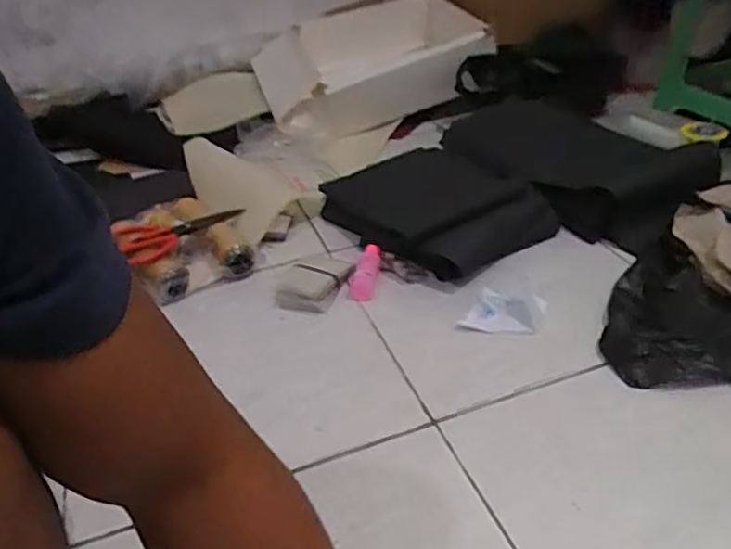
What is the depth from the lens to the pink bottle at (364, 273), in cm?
94.7
